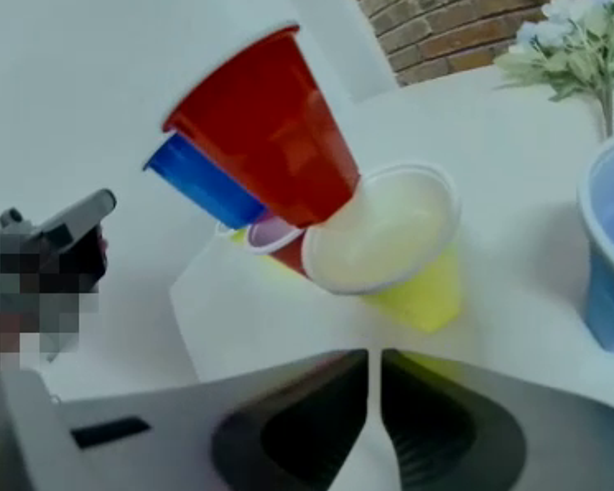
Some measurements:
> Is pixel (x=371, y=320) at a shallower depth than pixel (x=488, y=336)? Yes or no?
no
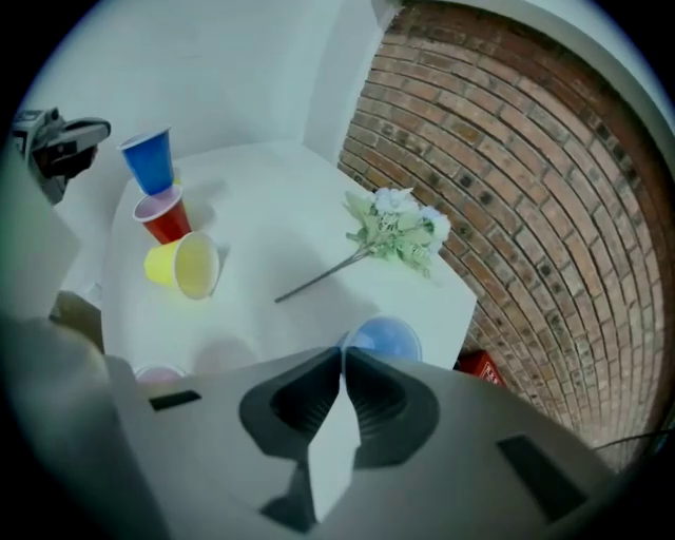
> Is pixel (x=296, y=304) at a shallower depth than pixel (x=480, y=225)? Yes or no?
yes
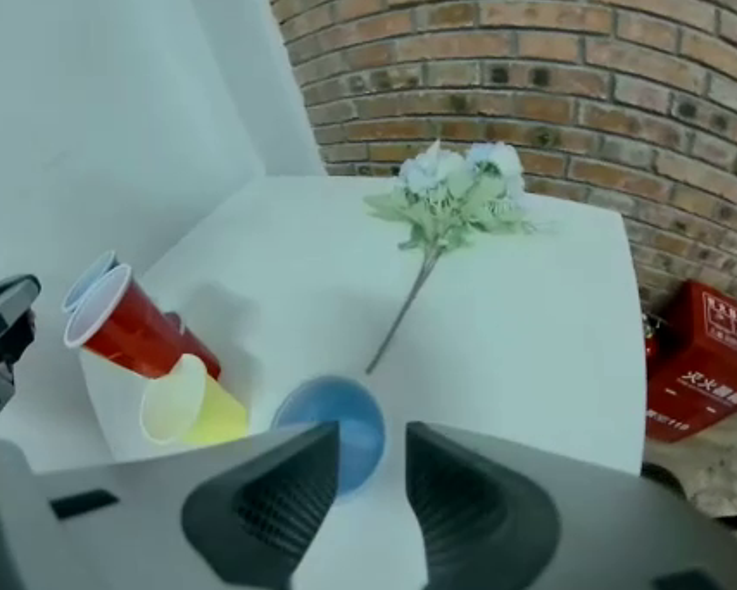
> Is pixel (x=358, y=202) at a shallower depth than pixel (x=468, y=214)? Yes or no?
no
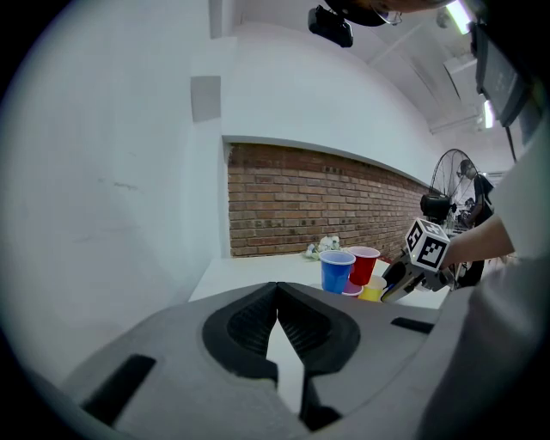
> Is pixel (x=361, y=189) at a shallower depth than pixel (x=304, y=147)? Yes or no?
no
